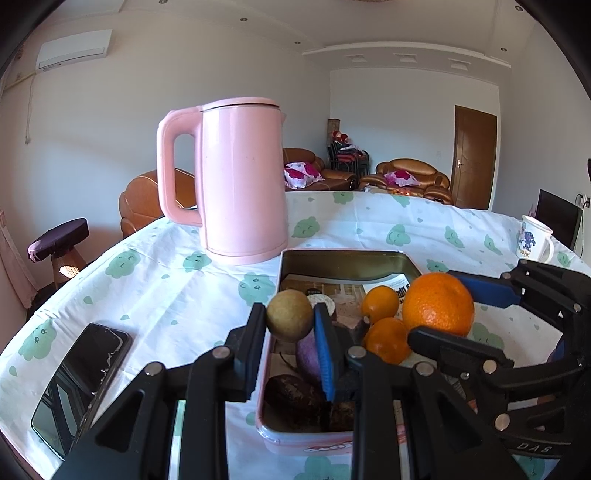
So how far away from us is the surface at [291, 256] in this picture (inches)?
9.9 in
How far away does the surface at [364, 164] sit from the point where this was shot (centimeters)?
385.7 cm
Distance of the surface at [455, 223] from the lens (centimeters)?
40.2 cm
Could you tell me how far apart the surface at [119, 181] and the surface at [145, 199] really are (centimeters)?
88.6 cm
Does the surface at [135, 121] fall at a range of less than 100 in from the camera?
yes
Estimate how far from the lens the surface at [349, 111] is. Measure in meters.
3.824 m
